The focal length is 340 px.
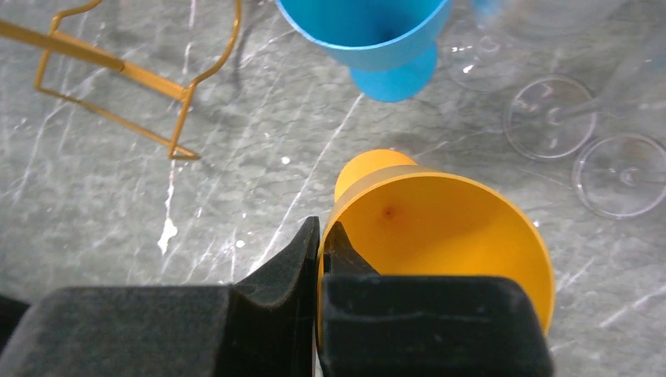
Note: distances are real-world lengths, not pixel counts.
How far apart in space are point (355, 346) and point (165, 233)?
1.201 ft

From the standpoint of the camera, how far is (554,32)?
146 millimetres

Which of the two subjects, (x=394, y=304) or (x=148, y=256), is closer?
(x=394, y=304)

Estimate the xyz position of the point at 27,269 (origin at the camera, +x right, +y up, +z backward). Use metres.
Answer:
(-0.358, -0.095, -0.388)

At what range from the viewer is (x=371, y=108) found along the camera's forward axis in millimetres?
296

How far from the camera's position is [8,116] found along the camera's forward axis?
37.4cm

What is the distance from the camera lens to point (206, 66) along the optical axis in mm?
324

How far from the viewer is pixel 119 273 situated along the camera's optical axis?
0.363 m

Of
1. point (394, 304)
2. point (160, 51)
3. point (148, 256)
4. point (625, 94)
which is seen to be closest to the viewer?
point (394, 304)

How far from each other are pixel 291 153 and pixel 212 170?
83 mm

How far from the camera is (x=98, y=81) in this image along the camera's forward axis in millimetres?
348

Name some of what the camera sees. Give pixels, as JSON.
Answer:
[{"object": "yellow-orange wine glass", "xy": [439, 228]}]

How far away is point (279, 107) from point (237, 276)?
169 millimetres

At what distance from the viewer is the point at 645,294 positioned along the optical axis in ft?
0.874

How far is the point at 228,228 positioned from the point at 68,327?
1.030ft

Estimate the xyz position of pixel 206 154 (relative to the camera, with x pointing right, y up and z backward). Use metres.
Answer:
(-0.130, 0.032, -0.331)

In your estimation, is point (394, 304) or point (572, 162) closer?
point (394, 304)

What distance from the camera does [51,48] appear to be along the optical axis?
235 mm
